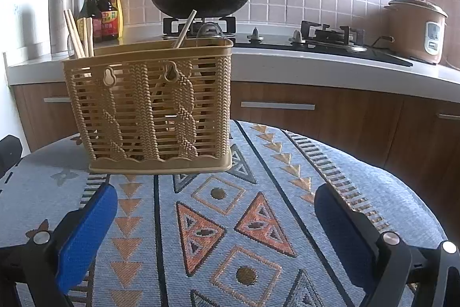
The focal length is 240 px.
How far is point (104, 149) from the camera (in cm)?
26.6
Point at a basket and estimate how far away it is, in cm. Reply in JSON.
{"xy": [151, 105], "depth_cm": 24.0}
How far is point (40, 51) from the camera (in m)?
0.577
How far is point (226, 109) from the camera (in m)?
0.251
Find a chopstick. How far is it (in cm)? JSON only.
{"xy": [70, 21], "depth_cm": 23.2}
